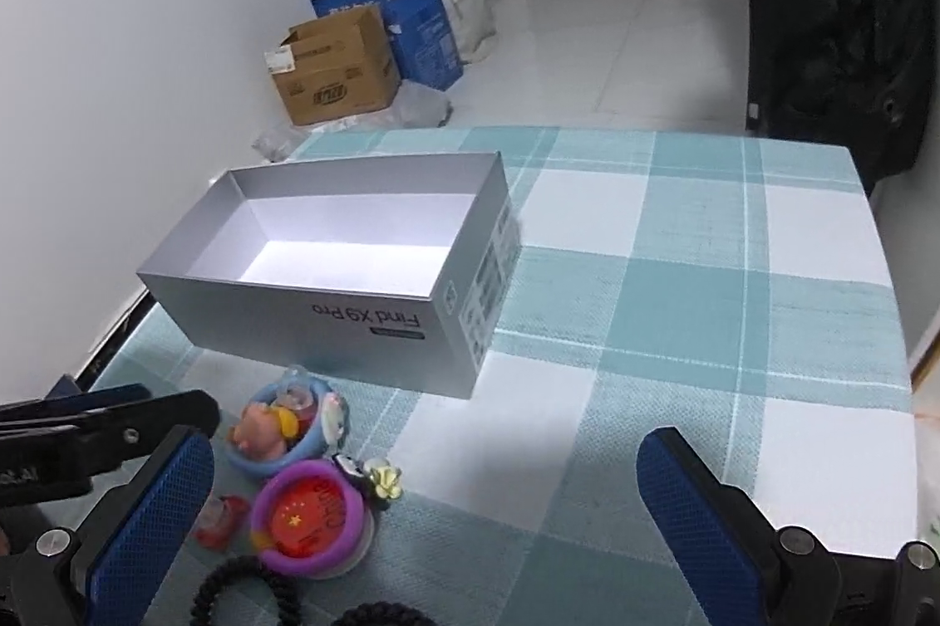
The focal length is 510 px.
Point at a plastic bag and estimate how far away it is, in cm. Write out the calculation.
Position in the image: (415, 108)
Edges: (253, 141), (449, 97)
Size in the image = sqrt((449 - 253)^2 + (141 - 97)^2) = 201 px
Real size ≈ 51.3 cm
Distance from the camera = focal length * real size / size in the image = 510 * 51.3 / 201 = 130.2 cm
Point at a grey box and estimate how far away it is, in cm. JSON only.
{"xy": [370, 269], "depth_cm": 29.4}
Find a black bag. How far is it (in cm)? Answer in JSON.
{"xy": [827, 56], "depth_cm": 31.3}
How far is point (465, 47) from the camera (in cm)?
150.7
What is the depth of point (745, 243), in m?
0.228
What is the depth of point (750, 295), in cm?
20.6
